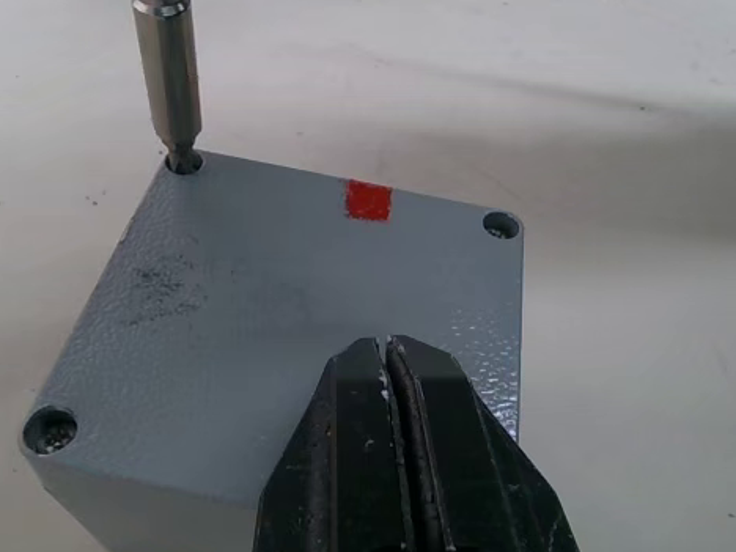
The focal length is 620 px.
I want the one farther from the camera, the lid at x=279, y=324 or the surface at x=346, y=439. lid at x=279, y=324
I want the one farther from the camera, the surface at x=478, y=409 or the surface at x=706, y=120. surface at x=706, y=120
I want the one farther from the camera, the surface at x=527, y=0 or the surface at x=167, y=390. surface at x=527, y=0
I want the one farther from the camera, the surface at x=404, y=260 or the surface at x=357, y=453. surface at x=404, y=260
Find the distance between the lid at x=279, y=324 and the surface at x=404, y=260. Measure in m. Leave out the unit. 0.028
